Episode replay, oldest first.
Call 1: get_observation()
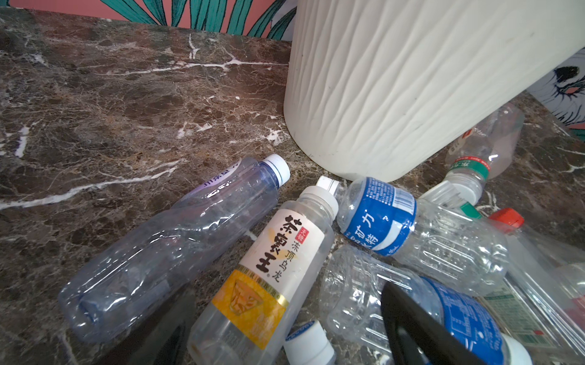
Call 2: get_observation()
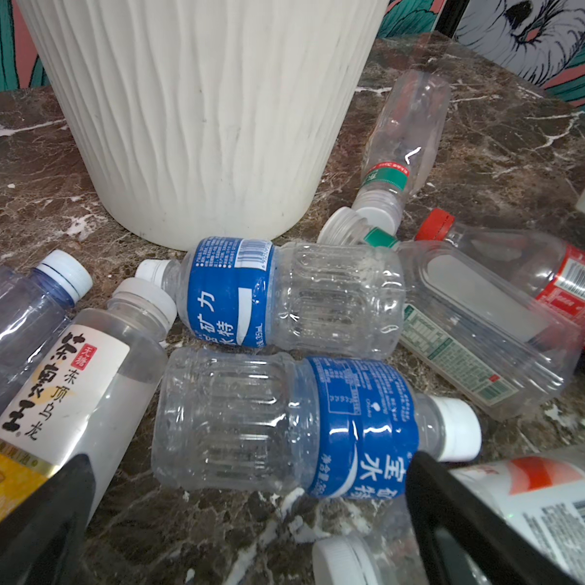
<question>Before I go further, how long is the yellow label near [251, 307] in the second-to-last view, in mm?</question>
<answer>It measures roughly 44 mm.</answer>
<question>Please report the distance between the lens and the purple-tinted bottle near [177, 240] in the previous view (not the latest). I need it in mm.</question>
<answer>The camera is 149 mm from the purple-tinted bottle near [177, 240] in the previous view (not the latest).</answer>
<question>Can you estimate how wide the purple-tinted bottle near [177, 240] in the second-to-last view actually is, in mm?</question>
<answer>About 55 mm.</answer>
